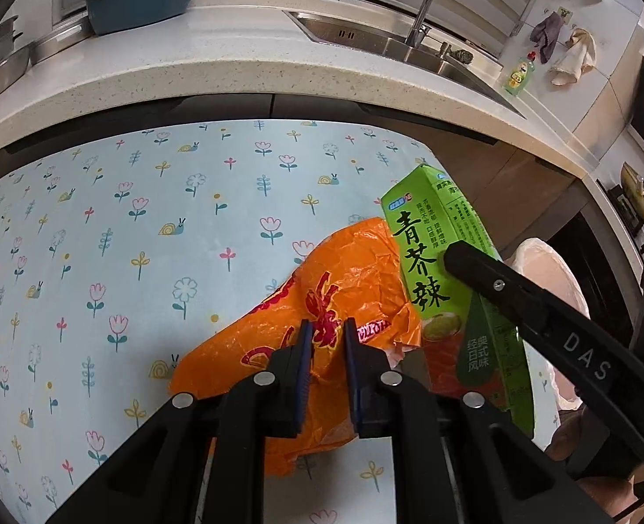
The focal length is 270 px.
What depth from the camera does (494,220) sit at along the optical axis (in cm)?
71.3

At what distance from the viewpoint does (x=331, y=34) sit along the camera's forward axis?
554mm

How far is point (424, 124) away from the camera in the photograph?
334 mm

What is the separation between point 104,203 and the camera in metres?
0.168

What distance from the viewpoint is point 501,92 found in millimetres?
599

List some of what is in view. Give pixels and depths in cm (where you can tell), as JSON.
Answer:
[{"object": "speckled countertop", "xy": [186, 81], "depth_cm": 20.6}, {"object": "flowered tablecloth", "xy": [150, 234], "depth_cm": 16.6}, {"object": "blue basin", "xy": [142, 5]}]

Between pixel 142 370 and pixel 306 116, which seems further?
pixel 306 116

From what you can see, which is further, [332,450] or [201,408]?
[332,450]

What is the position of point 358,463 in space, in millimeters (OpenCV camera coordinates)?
(20, 114, 121)

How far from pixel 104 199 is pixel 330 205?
197 millimetres

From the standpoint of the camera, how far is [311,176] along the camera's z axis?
22.9 cm

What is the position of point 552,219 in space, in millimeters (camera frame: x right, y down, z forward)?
(880, -156, 741)

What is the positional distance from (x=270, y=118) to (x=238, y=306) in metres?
0.243

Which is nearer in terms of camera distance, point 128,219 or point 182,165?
point 128,219

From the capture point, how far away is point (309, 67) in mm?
234

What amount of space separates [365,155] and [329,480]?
11.08 inches

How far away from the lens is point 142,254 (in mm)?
157

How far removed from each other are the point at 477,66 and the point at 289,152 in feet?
3.541
